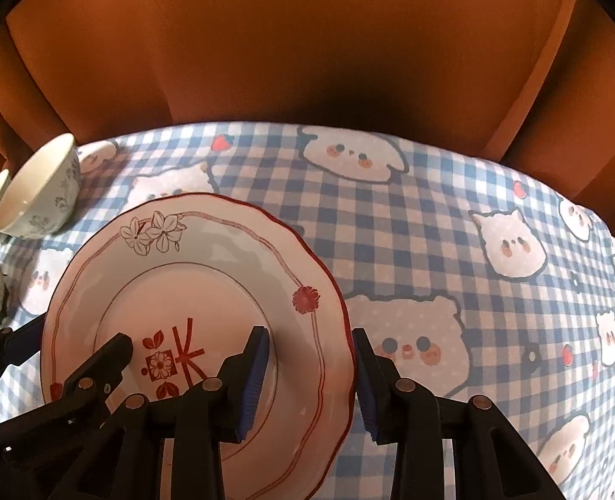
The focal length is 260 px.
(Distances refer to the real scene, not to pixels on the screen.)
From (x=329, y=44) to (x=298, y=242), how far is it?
19.3 centimetres

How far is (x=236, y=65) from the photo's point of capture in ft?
0.665

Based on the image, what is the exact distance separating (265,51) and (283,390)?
26.4cm

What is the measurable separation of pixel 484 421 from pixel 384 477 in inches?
4.00

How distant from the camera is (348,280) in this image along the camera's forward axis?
0.174m

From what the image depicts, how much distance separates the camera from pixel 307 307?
107 millimetres

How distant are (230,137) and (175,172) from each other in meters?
0.066

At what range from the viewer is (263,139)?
24.3cm

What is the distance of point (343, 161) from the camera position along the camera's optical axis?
234mm

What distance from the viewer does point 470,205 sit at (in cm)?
22.0

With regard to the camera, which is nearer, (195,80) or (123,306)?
(123,306)

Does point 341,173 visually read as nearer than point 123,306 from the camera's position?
No

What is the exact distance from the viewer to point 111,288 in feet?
0.409

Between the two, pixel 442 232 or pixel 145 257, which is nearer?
pixel 145 257

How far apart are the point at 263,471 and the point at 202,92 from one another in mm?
318

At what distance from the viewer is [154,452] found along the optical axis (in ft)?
0.158

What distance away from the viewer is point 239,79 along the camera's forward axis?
0.217m

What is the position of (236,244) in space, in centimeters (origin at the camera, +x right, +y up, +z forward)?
(-3.5, 0.3, 12.6)

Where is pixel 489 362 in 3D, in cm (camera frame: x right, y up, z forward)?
(13.4, -8.0, 14.4)

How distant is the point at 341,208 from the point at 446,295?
10.5 cm

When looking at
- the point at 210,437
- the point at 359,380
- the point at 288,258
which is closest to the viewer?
the point at 210,437

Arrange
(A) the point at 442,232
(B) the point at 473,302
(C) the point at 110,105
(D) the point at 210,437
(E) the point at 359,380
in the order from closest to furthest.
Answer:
1. (D) the point at 210,437
2. (E) the point at 359,380
3. (B) the point at 473,302
4. (A) the point at 442,232
5. (C) the point at 110,105

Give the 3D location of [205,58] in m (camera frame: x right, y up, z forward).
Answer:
(-0.099, 0.190, 0.192)
